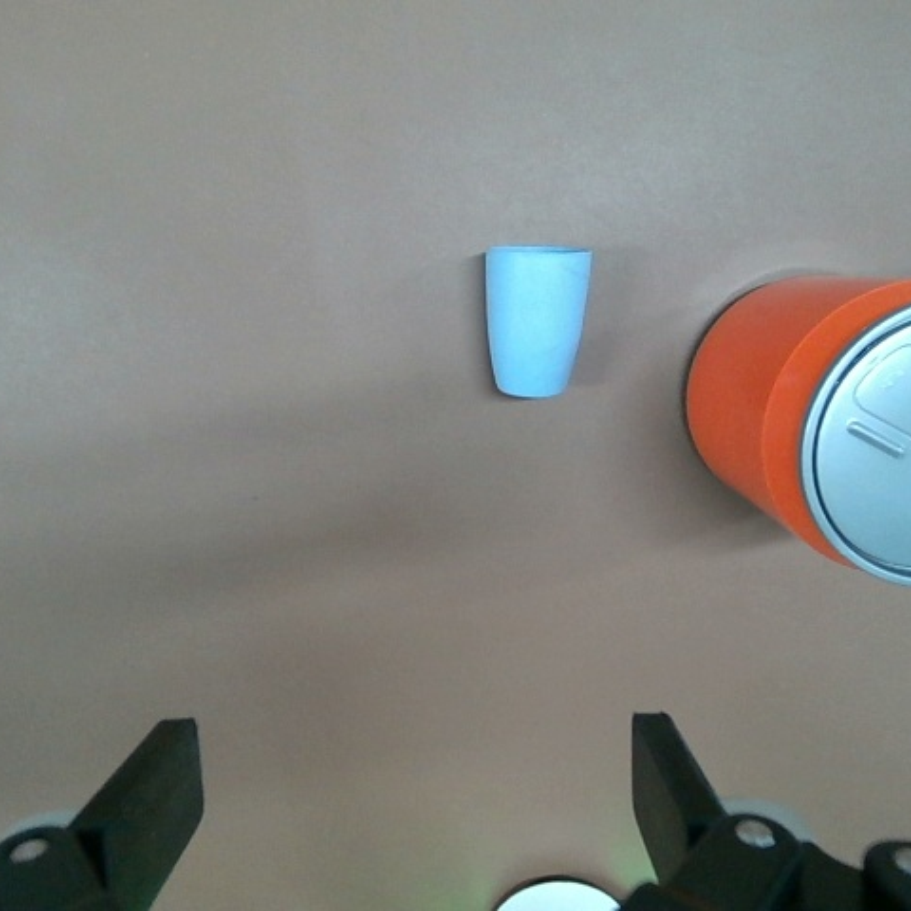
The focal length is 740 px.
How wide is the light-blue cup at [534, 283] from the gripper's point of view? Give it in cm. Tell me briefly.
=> Just about 6.8 centimetres.
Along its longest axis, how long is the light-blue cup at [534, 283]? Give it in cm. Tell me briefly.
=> About 11.2 centimetres, I think.
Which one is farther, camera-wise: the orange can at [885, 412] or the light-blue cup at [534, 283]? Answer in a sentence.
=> The light-blue cup is more distant.
